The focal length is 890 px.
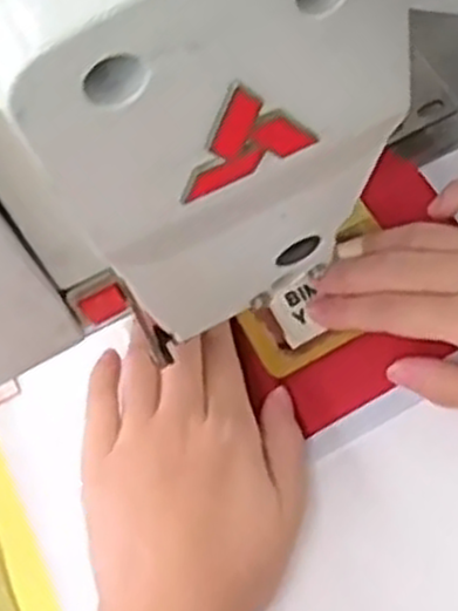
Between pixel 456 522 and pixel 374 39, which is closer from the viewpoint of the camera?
pixel 374 39

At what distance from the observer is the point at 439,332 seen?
368 millimetres

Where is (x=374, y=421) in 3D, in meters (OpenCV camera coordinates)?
(0.063, 0.049, 0.390)

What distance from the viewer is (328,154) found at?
23.6cm

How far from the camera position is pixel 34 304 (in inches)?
9.93

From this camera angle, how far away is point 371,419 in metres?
0.39

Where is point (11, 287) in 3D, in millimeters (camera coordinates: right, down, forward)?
(-57, -5, 241)

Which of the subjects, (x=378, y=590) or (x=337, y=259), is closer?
(x=378, y=590)

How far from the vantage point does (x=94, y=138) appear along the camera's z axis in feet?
0.64

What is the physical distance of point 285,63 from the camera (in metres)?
0.20

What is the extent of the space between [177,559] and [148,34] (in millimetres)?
222

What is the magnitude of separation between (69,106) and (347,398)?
0.24 metres

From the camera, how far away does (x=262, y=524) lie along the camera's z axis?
0.36 m

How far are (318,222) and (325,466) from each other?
129mm

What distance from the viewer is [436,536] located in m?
0.38

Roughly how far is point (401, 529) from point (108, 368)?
0.14 metres

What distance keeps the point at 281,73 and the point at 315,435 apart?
21.9 cm

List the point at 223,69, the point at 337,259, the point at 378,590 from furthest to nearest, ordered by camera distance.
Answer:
the point at 337,259 → the point at 378,590 → the point at 223,69

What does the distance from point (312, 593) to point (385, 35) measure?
243 mm

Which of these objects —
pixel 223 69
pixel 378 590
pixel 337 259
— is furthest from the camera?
pixel 337 259

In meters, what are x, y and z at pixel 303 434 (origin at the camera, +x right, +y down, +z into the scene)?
(0.033, 0.054, 0.389)

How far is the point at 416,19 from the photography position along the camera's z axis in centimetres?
45.2
